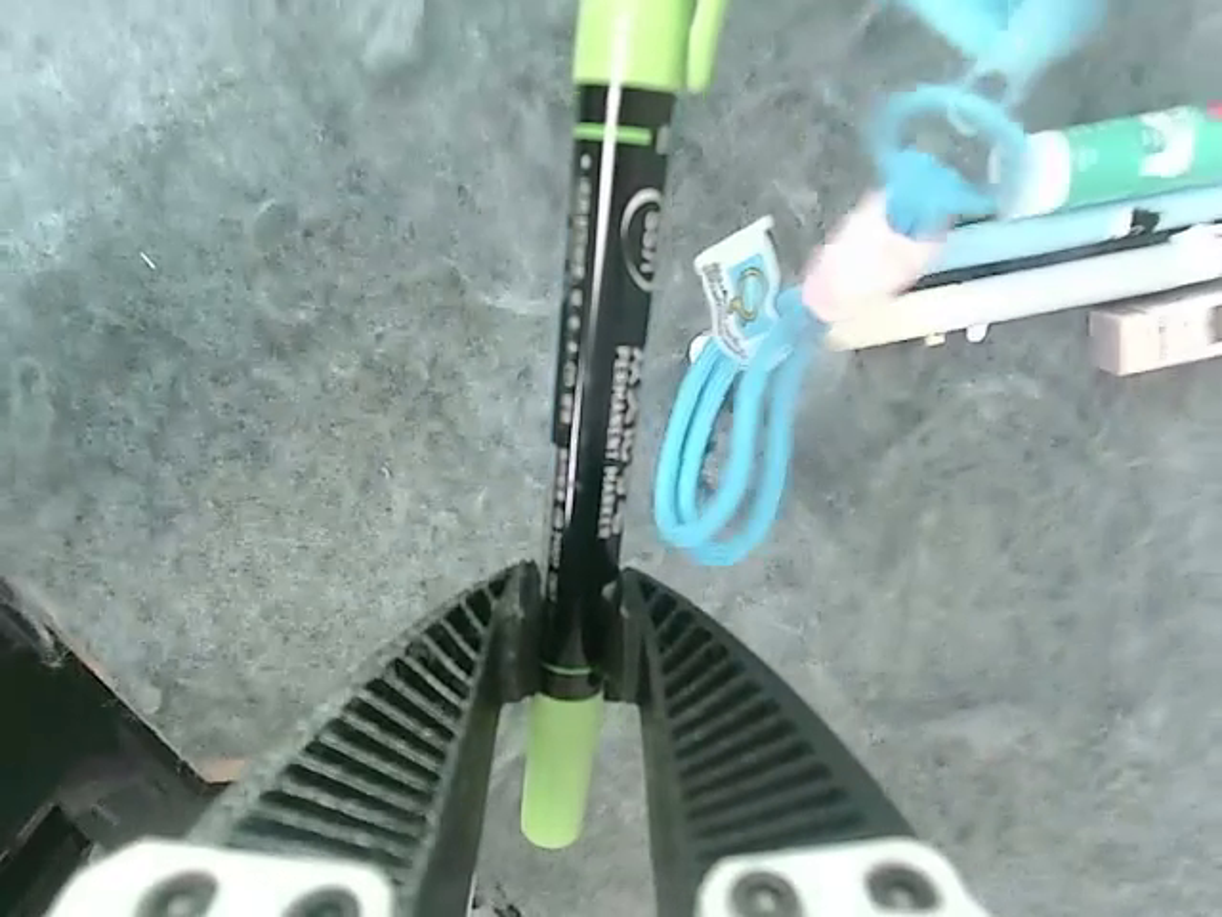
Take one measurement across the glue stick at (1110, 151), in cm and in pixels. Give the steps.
Physical size: about 2.0 cm
Edge pixels: (1105, 120), (1119, 199)
Size in pixels = sqrt((1119 - 1105)^2 + (199 - 120)^2) = 80 px
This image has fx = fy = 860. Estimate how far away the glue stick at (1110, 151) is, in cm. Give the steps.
Distance = focal length * physical size / size in pixels = 860 * 2.0 / 80 = 21.5 cm
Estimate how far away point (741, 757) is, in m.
0.095
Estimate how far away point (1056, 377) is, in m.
0.241
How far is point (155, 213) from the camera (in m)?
0.218
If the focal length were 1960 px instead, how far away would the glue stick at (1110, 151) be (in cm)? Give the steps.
Distance = focal length * physical size / size in pixels = 1960 * 2.0 / 80 = 49.0 cm
